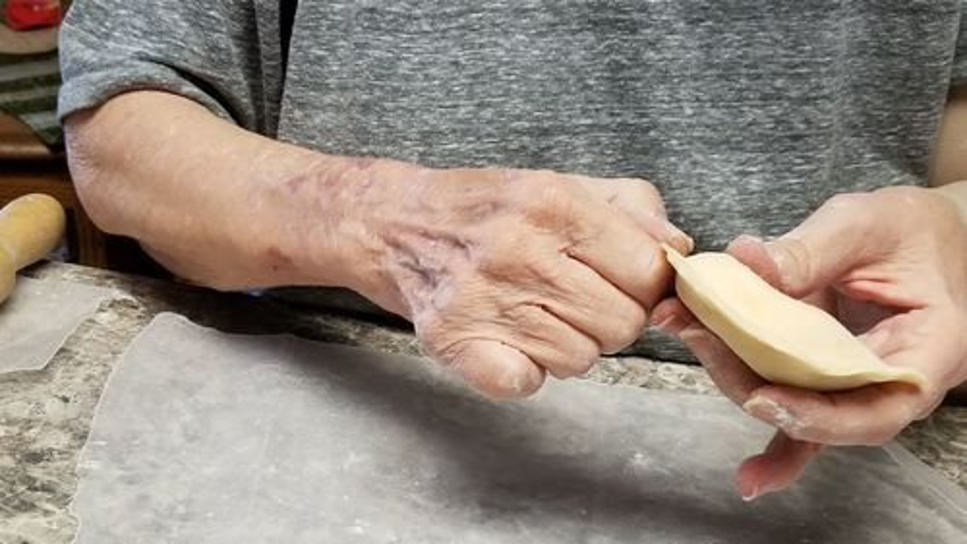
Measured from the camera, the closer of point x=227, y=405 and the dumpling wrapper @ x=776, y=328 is the dumpling wrapper @ x=776, y=328.
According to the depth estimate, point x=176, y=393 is seven hundred fifty-two millimetres from the camera.
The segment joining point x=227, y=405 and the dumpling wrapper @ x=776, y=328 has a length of two hundred twenty-seven millimetres.
